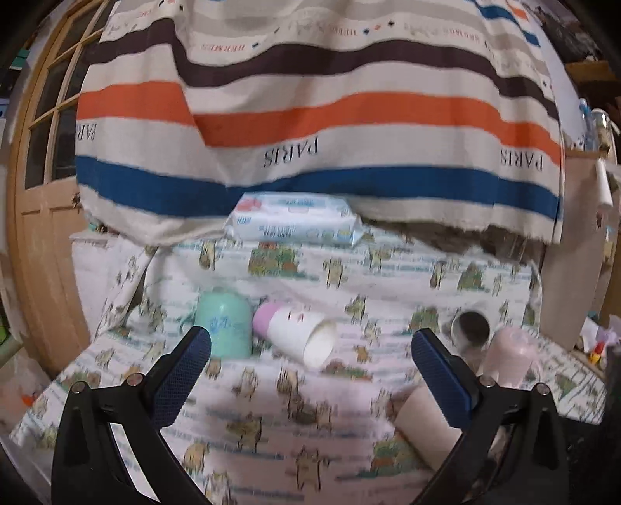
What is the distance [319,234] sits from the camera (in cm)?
35.5

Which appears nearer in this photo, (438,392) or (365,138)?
(438,392)

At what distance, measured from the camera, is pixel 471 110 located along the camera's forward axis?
296 millimetres

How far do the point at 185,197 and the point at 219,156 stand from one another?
94mm

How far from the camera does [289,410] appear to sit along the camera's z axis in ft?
0.764

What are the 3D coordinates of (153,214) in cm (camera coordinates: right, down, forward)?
(-23.8, -7.0, 30.4)

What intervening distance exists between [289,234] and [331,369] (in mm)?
205

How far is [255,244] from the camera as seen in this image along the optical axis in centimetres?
35.5

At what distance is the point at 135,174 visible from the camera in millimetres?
275

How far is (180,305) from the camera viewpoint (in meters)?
0.361

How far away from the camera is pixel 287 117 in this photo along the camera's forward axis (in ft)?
1.204

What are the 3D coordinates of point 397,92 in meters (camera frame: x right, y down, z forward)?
(0.156, -0.298, 0.327)

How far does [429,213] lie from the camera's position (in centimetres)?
40.7

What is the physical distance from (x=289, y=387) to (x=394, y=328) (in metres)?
0.243

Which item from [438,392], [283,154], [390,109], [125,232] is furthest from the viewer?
[283,154]

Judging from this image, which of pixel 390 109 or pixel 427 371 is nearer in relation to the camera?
pixel 427 371

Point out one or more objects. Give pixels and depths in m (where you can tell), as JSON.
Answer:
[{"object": "striped hanging cloth", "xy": [310, 115], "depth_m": 0.384}, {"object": "upside-down mint cup", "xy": [225, 323], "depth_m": 0.298}, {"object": "wooden door", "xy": [43, 194]}]
